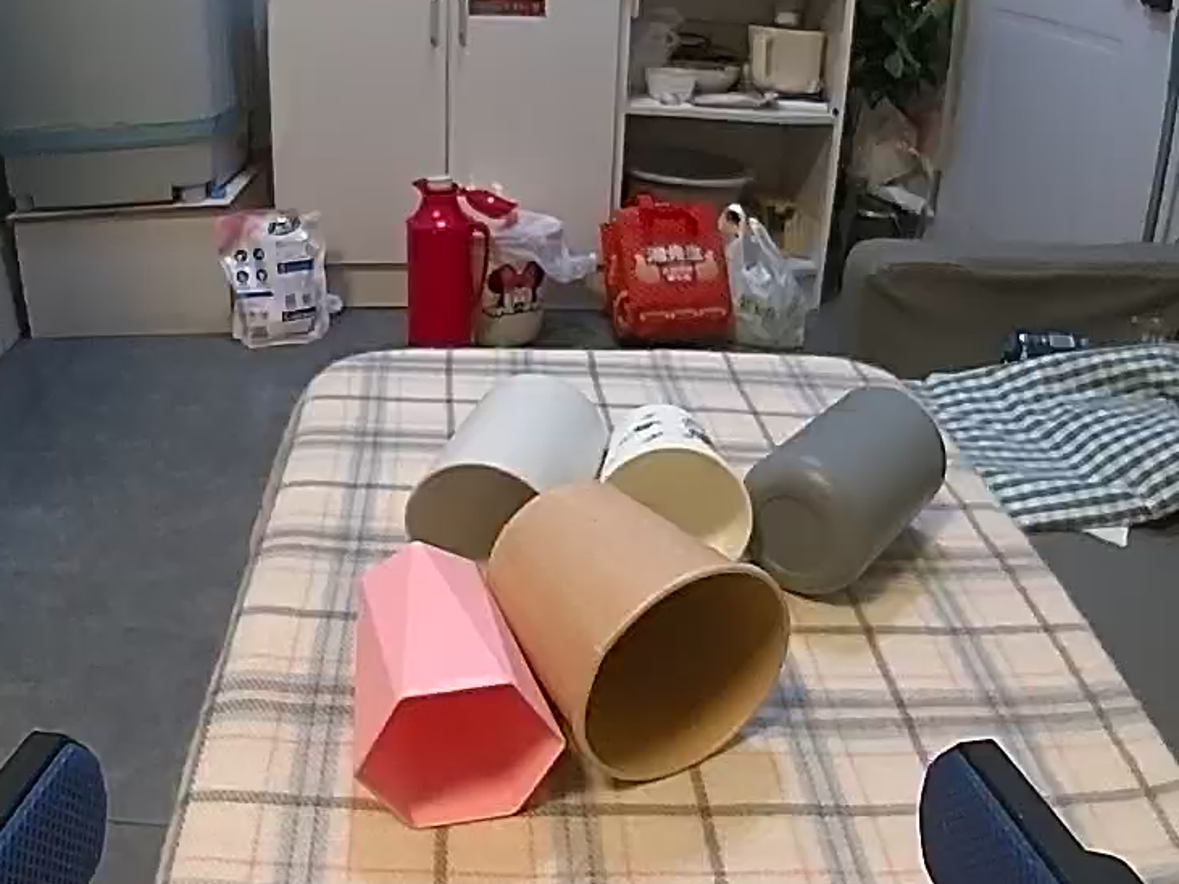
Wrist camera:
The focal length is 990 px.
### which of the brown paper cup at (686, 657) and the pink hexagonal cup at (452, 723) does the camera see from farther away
The brown paper cup.

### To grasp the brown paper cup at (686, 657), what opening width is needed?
3.1 in.

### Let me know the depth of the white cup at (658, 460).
16.6 in.

